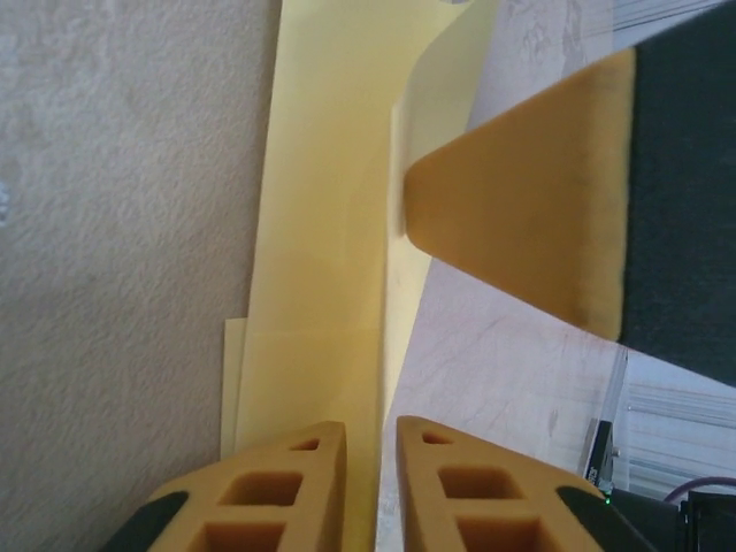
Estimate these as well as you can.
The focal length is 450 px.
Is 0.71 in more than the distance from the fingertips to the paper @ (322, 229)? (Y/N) N
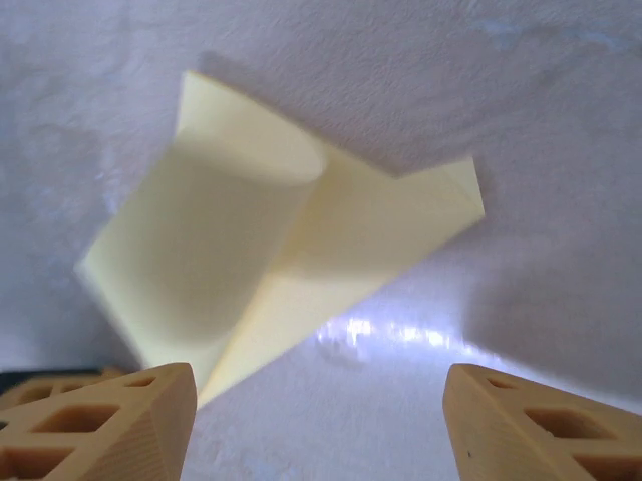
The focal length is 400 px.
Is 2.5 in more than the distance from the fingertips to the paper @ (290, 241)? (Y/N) Y
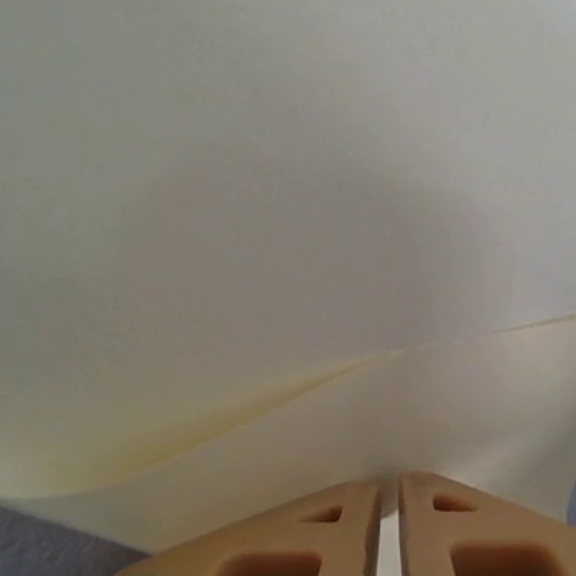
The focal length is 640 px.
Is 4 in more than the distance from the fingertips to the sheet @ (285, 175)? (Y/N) Y
